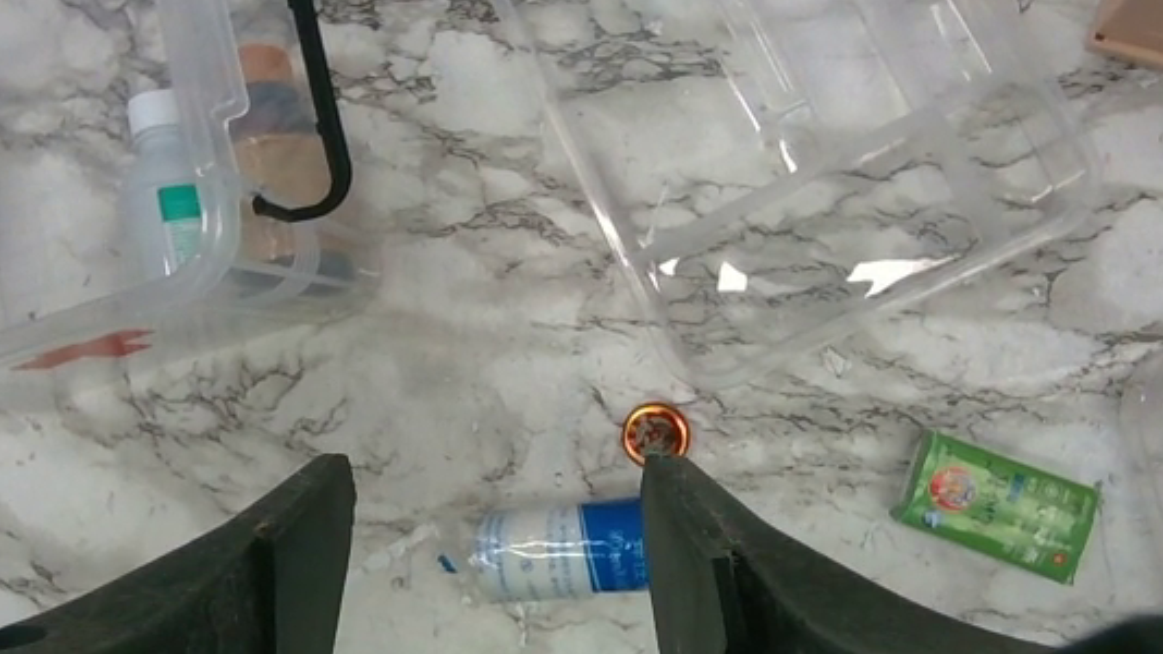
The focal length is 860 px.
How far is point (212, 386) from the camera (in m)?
0.383
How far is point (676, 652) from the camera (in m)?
0.117
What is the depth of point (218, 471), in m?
0.381
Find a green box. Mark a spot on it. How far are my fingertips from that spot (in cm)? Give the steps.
Where the fingertips would meet: pixel (496, 471), depth ~ 14.9 cm
Green box: pixel (974, 498), depth ~ 28.6 cm
Ahead = object depth - fingertip depth = 28.6 - 14.9 = 13.7 cm
Right of the fingertips ~ 15.4 cm
Down from the fingertips ~ 2.6 cm
Distance = sqrt(ahead**2 + right**2 + down**2) = sqrt(13.7**2 + 15.4**2 + 2.6**2) = 20.8 cm
